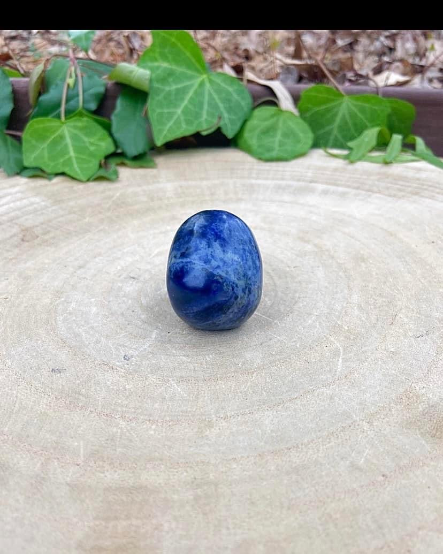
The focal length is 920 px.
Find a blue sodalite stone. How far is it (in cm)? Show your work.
Pixel: (214, 271)
Edges: (212, 209), (216, 329)
Size in the image = √((216 − 212)² + (329 − 209)²) = 120 px
Real size ≈ 3.1 cm
Depth = focal length × real size / size in the image = 920 × 3.1 / 120 = 23.8 cm
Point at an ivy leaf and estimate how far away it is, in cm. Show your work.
Pixel: (190, 90)
Edges: (149, 48), (233, 135)
Size in the image = √((233 − 149)² + (135 − 48)²) = 121 px
Real size ≈ 4.2 cm
Depth = focal length × real size / size in the image = 920 × 4.2 / 121 = 31.9 cm
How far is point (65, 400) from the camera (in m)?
0.22
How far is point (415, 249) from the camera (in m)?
0.27
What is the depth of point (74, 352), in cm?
23.7
